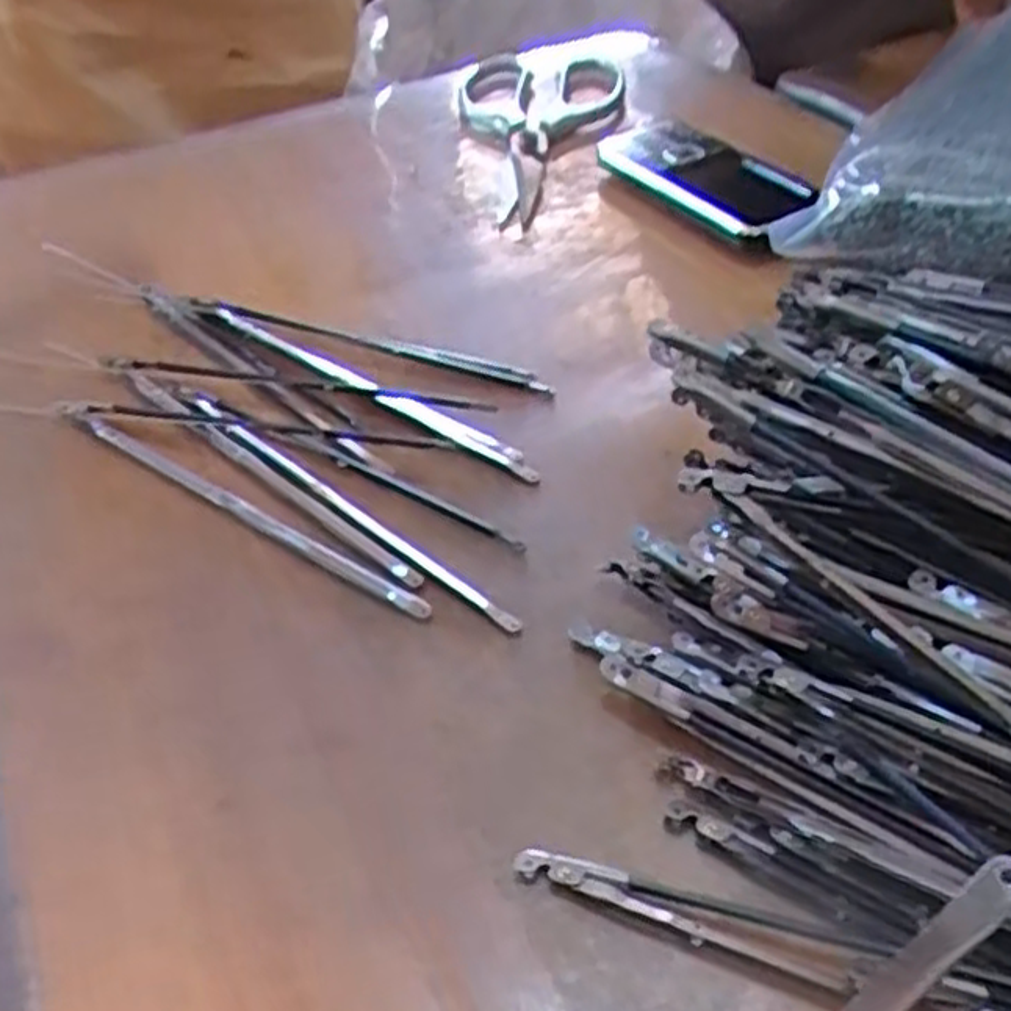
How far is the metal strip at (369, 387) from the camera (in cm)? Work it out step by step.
Edge pixels: (211, 306), (539, 475)
Real span ≈ 14.3 cm
Apparent span = √((539 − 211)² + (475 − 306)²) = 369 px
Focal length ≈ 1030 px
Distance = focal length × real span ÷ apparent span = 1030 × 14.3 ÷ 369 = 39.9 cm
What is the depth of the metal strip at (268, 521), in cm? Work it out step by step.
Edge pixels: (76, 419), (430, 617)
Real span ≈ 14.2 cm
Apparent span = √((430 − 76)² + (617 − 419)²) = 406 px
Distance = focal length × real span ÷ apparent span = 1030 × 14.2 ÷ 406 = 36.0 cm
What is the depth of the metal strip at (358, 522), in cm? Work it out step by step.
Edge pixels: (190, 398), (519, 633)
Real span ≈ 14.0 cm
Apparent span = √((519 − 190)² + (633 − 398)²) = 404 px
Distance = focal length × real span ÷ apparent span = 1030 × 14.0 ÷ 404 = 35.7 cm
